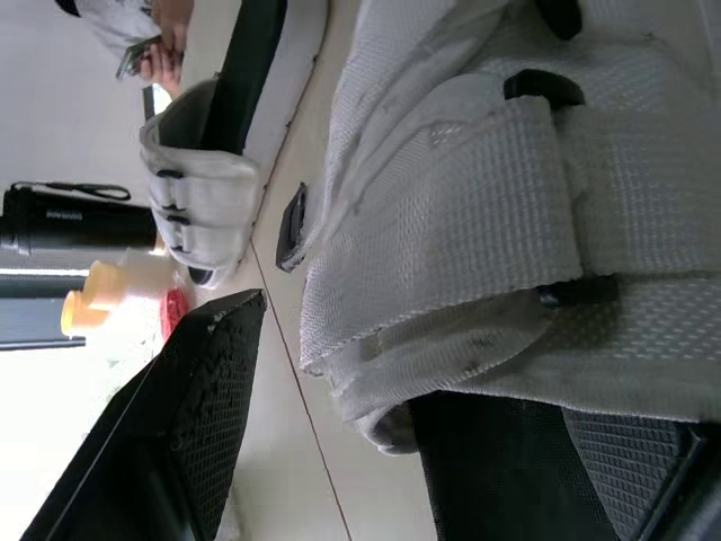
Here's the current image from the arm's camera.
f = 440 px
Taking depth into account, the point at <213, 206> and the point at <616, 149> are 0.272 meters apart.
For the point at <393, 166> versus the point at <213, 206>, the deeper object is the point at <213, 206>.
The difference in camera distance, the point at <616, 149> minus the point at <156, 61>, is -0.820 meters.
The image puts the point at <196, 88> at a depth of 0.304 meters.
